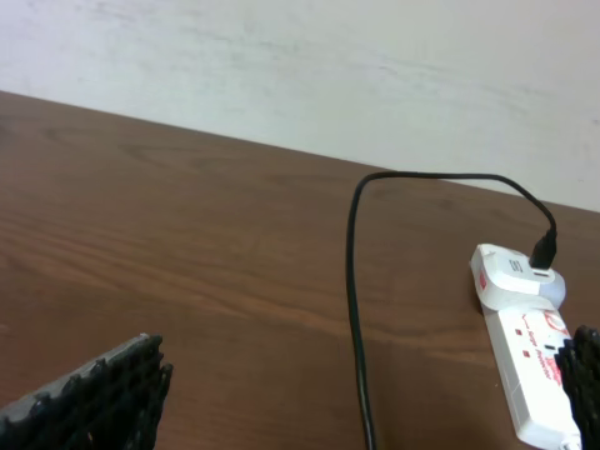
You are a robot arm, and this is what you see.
Q: Is the socket at x=526, y=356 on the left or right of the gripper as seen in the photo?
A: right
Q: What distance separates the charger at x=354, y=288 from the camera?
A: ~14.3 inches
Q: Distance the end effector must still advance to draw level with the socket at x=526, y=356?
A: ~6.4 inches
